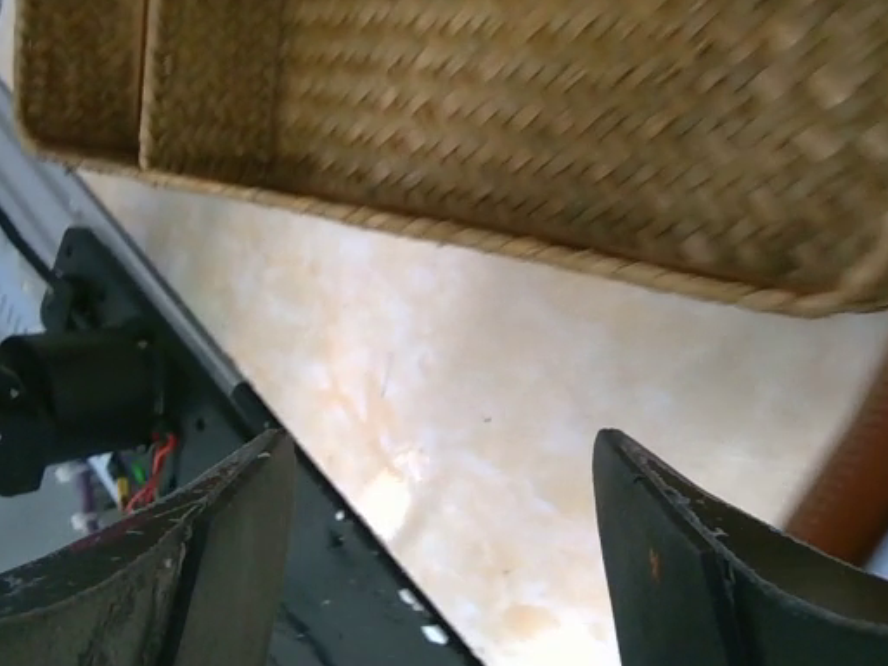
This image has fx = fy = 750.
**Question:** Is the woven tray seen at x=655, y=102 left or right of the gripper, and by how much?
1. left by 6.2 cm
2. right by 6.2 cm
**Answer:** 2

**Question:** What's the camera's distance to the woven tray seen at x=655, y=102?
1. 3.3 cm
2. 11.9 cm
3. 6.3 cm
4. 22.6 cm
**Answer:** 4

